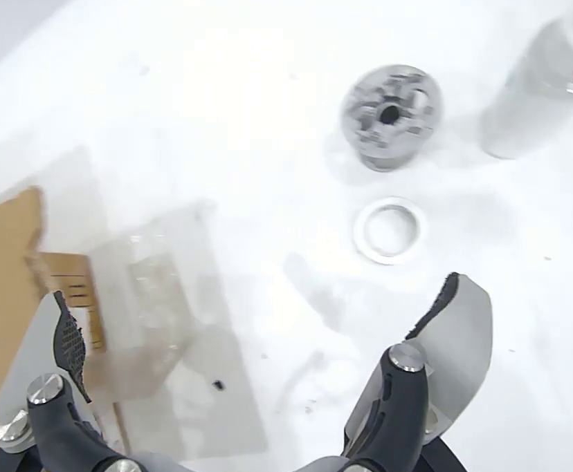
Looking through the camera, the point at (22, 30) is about 1394 mm away.
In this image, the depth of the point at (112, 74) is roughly 354 mm.
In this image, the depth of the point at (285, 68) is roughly 299 mm.
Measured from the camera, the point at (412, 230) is 254 mm away.
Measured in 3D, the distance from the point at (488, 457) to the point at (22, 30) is 2073 mm.
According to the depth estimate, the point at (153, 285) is 313 mm from the camera.
